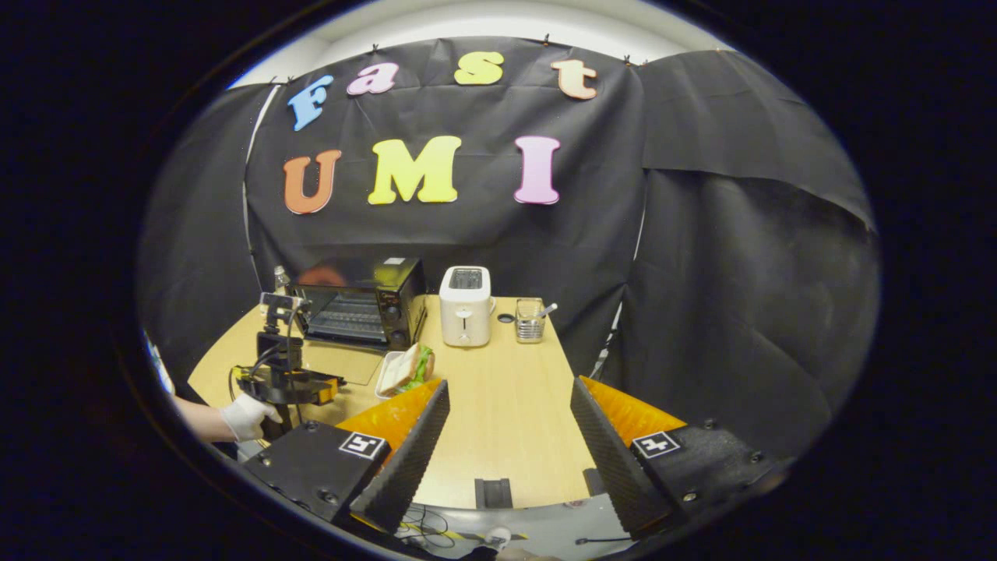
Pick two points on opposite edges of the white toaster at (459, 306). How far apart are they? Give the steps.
Real span: about 13.7 cm
Opposite edges: (440, 306), (494, 306)
Span in the image = 494 - 440 = 54 px
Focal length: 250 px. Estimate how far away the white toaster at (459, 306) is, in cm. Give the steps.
Distance = focal length * real span / span in the image = 250 * 13.7 / 54 = 63.4 cm
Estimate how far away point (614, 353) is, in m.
1.128
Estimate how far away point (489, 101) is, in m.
0.723
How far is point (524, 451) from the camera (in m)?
0.354
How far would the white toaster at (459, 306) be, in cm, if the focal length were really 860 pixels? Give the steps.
Distance = focal length * real span / span in the image = 860 * 13.7 / 54 = 218.2 cm
